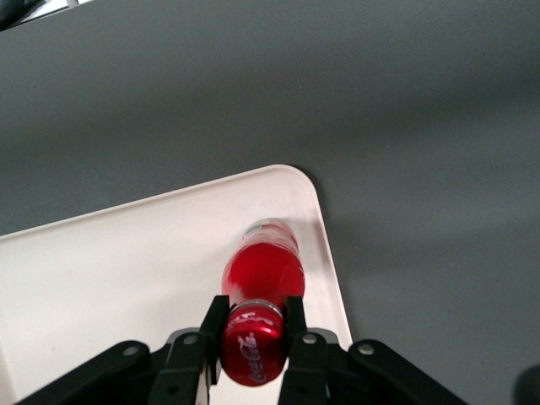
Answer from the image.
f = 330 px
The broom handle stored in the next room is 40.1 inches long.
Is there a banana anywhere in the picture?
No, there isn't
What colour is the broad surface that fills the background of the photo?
Dark grey
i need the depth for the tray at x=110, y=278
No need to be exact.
around 32 cm
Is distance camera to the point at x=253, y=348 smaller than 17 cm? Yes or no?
yes
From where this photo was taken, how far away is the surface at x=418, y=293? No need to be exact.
around 30 cm
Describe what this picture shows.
Black gripper fingers are at a shiny red Coca-Cola item above a white tray on a grey surface.
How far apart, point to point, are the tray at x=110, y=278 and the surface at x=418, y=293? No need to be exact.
around 30 cm
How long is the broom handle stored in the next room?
40.1 inches
